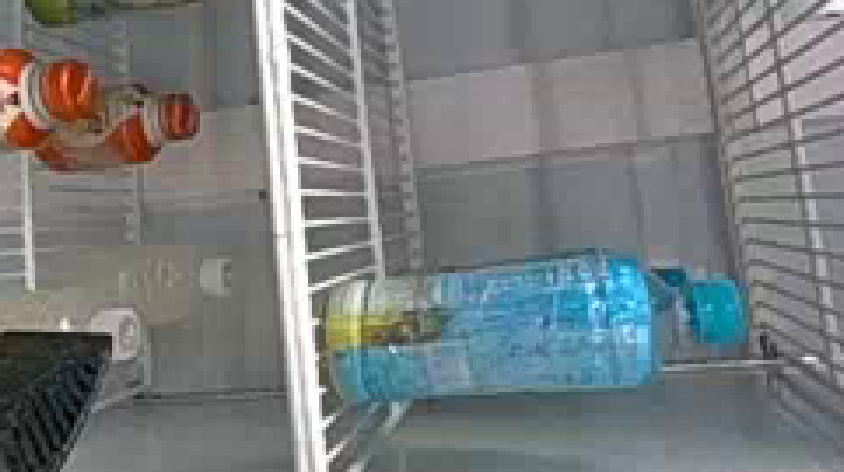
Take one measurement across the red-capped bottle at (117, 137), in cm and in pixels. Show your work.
True span: about 5.8 cm
Opposite edges: (110, 93), (122, 165)
Span in the image = sqrt((122 - 110)^2 + (165 - 93)^2) = 73 px
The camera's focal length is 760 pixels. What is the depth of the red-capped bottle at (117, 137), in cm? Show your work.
Distance = focal length * true span / span in the image = 760 * 5.8 / 73 = 60.4 cm
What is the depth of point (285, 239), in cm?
37.5
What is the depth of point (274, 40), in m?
0.385
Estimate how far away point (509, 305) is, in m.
0.377
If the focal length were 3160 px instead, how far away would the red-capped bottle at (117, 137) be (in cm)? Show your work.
Distance = focal length * true span / span in the image = 3160 * 5.8 / 73 = 251.1 cm
